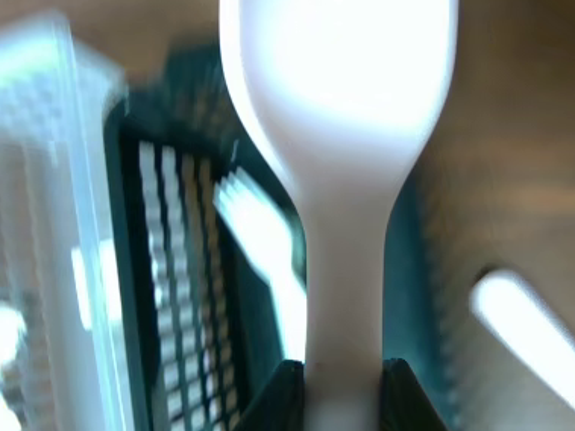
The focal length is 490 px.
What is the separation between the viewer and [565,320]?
0.222 m

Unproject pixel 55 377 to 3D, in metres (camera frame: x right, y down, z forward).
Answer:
(-0.146, 0.102, 0.326)

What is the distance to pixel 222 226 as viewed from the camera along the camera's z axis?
275 millimetres

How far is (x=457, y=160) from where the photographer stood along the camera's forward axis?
0.796 ft

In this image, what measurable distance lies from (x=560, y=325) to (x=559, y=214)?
53mm

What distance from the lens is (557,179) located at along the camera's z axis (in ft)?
0.740

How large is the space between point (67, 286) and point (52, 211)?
0.160ft

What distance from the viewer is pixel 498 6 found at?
0.238 m

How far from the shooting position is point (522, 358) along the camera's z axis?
22.8 cm

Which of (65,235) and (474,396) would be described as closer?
(474,396)

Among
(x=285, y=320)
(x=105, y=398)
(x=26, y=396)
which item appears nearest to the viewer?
(x=285, y=320)

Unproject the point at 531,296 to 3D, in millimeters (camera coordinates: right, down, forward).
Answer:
(119, 39, 228)

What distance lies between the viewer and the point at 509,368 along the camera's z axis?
230 millimetres

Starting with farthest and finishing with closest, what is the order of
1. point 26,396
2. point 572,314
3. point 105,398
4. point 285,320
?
point 26,396
point 105,398
point 285,320
point 572,314

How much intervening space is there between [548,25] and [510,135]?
0.188 feet

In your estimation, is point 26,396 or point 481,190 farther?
point 26,396

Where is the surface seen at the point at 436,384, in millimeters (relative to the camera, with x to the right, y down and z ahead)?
(76, 86, 242)

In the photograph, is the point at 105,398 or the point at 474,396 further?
the point at 105,398

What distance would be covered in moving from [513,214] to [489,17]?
101 millimetres

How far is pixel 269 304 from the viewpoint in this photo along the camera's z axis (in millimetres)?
268

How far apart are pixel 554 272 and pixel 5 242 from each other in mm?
334

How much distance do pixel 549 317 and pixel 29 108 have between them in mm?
300

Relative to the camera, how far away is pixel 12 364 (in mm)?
336
